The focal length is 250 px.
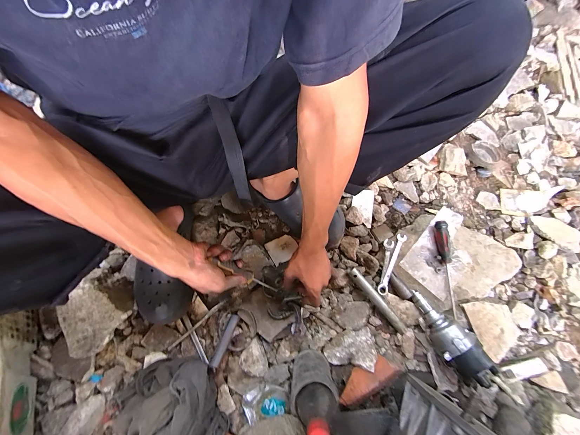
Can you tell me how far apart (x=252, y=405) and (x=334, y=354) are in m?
0.186

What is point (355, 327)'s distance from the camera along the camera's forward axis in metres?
0.536

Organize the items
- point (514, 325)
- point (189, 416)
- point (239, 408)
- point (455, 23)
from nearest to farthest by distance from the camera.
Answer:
point (455, 23)
point (189, 416)
point (239, 408)
point (514, 325)

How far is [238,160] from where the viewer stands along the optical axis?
377mm

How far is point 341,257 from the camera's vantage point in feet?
1.942

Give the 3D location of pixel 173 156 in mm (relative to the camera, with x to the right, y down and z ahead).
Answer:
(-157, -82, 332)

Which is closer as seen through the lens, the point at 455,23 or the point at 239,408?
the point at 455,23

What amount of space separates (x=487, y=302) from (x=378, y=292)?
241 mm

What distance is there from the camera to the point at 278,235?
624 millimetres

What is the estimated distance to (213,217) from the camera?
620 millimetres

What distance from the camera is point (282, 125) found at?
34.5 centimetres

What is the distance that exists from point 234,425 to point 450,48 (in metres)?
0.656

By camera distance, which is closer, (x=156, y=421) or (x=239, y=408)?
(x=156, y=421)

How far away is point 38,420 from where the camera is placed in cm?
47.0

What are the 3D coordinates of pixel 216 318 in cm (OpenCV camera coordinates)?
(-16.2, 22.1, 54.1)

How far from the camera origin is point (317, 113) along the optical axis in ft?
0.844

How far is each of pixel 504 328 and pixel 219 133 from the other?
0.698 metres

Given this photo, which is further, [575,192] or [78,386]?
[575,192]

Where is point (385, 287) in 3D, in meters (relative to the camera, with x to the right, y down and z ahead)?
(0.215, 0.157, 0.554)

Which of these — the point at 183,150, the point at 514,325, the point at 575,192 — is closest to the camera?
the point at 183,150

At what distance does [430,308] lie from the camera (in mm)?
533

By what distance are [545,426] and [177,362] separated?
2.327 feet

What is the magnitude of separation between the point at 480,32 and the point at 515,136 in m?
0.687
